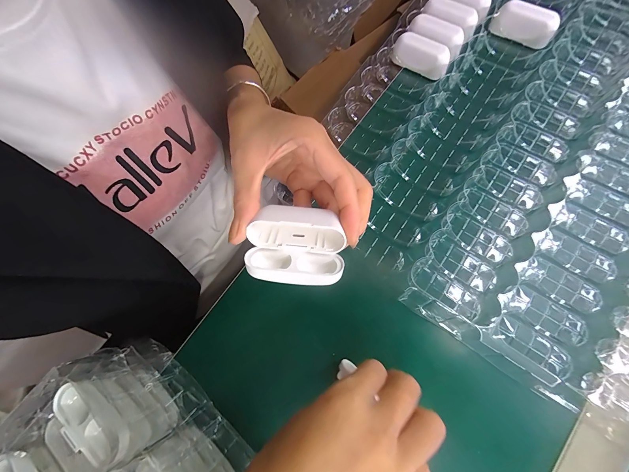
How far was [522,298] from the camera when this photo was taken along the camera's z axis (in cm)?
23.8

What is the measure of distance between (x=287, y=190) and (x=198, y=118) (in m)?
0.103

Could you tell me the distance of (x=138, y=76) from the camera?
7.26 inches

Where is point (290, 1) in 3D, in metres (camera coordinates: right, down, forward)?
(-0.066, -0.640, 0.736)

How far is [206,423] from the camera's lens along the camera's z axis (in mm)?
224

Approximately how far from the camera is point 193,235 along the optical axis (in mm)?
305

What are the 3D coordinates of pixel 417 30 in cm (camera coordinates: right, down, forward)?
(11.5, -22.9, 30.0)

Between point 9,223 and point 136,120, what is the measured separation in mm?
99

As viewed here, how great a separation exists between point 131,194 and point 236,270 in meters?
0.184

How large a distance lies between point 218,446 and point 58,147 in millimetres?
241

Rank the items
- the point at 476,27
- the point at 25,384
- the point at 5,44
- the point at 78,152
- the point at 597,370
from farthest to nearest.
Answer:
1. the point at 25,384
2. the point at 476,27
3. the point at 597,370
4. the point at 78,152
5. the point at 5,44

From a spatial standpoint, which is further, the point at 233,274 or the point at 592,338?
the point at 233,274

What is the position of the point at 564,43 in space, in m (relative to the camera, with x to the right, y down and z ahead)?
(0.269, -0.207, 0.291)

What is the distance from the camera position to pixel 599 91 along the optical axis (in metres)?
0.284

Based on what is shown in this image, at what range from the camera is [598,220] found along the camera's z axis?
0.812ft

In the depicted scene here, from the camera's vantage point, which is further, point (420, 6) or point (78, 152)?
point (420, 6)

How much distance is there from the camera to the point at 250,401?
0.787 feet

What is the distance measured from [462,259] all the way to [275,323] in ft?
0.610

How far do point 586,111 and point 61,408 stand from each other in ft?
1.745

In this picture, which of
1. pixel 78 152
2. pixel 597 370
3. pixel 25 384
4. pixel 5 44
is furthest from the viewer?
pixel 25 384

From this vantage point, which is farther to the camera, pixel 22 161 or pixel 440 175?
pixel 440 175

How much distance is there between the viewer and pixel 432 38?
294 mm

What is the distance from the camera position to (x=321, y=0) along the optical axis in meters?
0.712
